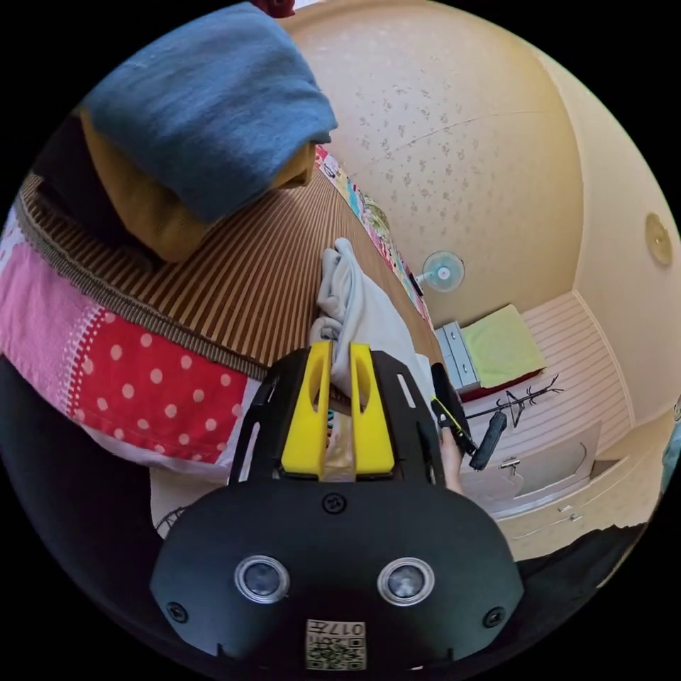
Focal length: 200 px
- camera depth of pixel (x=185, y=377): 0.125 meters.
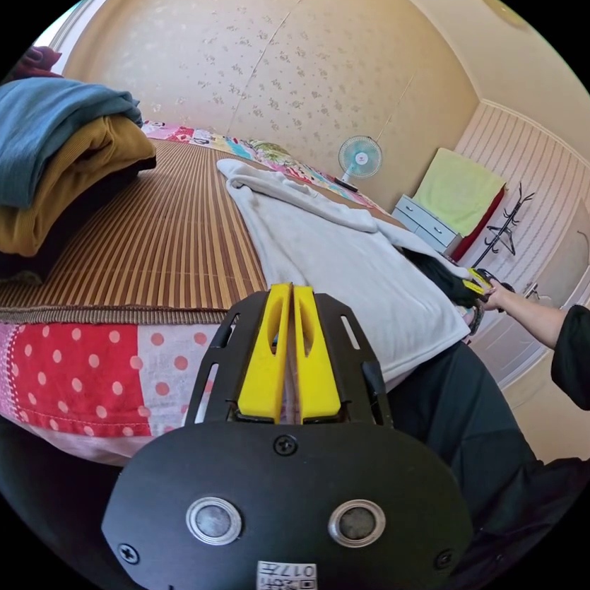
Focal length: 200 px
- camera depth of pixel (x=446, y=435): 0.277 meters.
